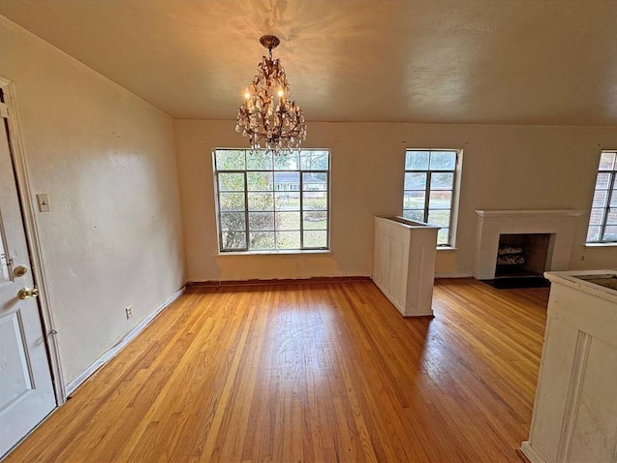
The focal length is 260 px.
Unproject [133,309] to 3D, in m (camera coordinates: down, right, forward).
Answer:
(0.79, -1.78, 2.65)

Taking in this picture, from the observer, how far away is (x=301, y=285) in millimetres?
4050

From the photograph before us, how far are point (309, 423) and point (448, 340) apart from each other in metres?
1.67

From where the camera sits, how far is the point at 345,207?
4.04m

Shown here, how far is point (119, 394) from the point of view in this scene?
1.89m

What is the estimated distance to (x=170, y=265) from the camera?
11.5 ft

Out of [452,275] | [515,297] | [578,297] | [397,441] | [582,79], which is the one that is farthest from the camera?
[452,275]

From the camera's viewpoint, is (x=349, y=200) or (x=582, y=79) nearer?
(x=582, y=79)

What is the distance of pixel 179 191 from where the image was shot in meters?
3.75

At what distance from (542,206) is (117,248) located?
5.98 m

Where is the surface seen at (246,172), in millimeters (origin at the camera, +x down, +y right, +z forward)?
(-881, -927, 3902)

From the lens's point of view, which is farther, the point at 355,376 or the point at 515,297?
the point at 515,297

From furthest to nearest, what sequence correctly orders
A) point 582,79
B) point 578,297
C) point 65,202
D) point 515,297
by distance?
point 515,297 → point 582,79 → point 65,202 → point 578,297

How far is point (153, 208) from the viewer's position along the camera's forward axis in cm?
308

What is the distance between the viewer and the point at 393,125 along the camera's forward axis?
12.9ft

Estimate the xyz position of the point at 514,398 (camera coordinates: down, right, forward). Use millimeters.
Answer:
(1185, 1466, 1852)

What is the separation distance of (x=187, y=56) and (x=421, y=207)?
12.2 feet

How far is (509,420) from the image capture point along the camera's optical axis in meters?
1.68

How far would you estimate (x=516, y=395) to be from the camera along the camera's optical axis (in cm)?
188

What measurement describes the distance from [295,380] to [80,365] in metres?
1.64

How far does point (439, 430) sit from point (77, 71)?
11.7ft

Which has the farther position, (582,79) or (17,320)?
(582,79)

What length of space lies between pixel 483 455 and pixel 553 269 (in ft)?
14.1
